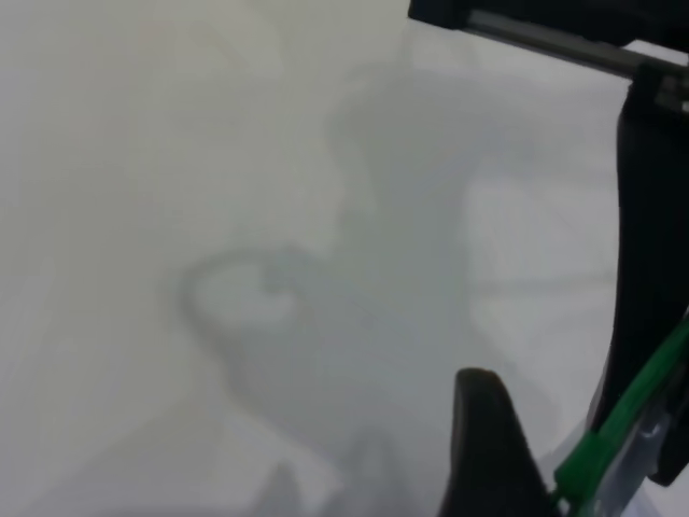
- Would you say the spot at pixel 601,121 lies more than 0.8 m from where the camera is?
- nope
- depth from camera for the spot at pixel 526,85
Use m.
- Close to 0.382 m.
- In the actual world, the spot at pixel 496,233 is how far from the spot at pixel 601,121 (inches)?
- Around 4.3 in.
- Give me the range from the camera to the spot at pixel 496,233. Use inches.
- Somewhere near 13.0 in.
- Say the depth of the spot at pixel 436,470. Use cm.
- Approximately 27.0 cm.
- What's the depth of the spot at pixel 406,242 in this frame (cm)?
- About 31.4 cm.
